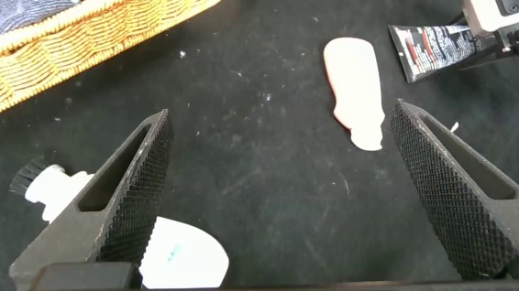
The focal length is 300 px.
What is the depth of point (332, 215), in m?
0.26
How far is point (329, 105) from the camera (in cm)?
30.1
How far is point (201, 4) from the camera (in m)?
0.28
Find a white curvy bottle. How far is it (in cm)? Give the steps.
Location: (348, 53)
Opposite edges: (346, 38), (366, 149)
Apparent span = sqrt((366 - 346)^2 + (149 - 38)^2) = 113 px
Actual span ≈ 11.6 cm
Distance = focal length * actual span / apparent span = 300 * 11.6 / 113 = 30.8 cm
